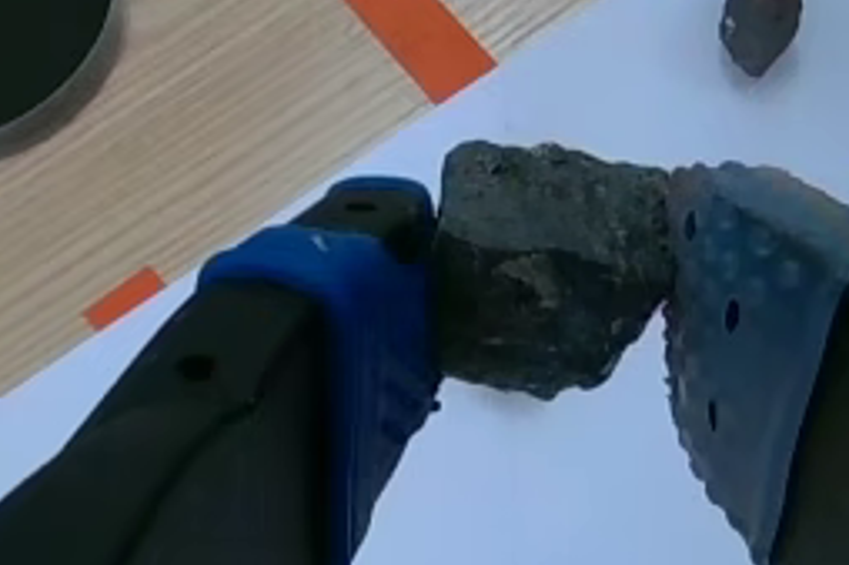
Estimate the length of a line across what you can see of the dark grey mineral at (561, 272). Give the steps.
Physical size: about 2.6 cm
Endpoints: (434, 267), (674, 278)
Size in the image = sqrt((674 - 434)^2 + (278 - 267)^2) = 240 px
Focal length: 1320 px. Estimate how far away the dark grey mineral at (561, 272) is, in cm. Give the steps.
Distance = focal length * physical size / size in the image = 1320 * 2.6 / 240 = 14.3 cm
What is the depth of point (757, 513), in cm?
12.7
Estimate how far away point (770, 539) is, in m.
0.127
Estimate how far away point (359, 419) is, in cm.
12.4
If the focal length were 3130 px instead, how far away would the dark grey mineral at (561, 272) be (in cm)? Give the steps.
Distance = focal length * physical size / size in the image = 3130 * 2.6 / 240 = 33.9 cm
